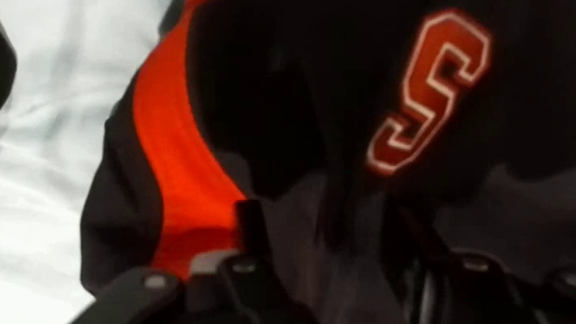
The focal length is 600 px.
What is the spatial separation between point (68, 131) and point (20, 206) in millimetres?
68

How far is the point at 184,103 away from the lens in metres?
0.175

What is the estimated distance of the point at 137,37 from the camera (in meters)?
0.255

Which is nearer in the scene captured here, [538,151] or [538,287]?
[538,287]

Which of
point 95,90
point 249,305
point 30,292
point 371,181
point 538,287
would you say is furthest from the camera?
point 30,292

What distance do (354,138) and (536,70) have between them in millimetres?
53

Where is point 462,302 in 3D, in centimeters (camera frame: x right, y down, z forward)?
(3.3, 2.7, 11.9)

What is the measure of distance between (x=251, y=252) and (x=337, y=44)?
0.067 meters

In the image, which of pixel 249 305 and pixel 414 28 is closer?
pixel 249 305

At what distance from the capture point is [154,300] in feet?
0.364

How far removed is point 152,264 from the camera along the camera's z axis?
183mm

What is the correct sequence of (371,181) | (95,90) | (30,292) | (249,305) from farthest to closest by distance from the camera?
(30,292)
(95,90)
(371,181)
(249,305)

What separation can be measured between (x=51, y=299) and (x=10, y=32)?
183 mm

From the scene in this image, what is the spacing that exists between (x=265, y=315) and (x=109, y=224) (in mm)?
106

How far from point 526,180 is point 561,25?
4.5 centimetres

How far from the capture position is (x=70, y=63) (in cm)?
26.6

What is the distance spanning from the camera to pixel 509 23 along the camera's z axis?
0.172m

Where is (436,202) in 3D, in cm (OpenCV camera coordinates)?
(3.9, 1.1, 16.7)

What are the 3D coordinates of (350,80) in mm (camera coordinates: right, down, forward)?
(16, -22, 166)

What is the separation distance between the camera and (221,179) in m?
0.170

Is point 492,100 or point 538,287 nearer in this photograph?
point 538,287

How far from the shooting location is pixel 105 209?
19.3cm

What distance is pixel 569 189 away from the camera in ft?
0.553
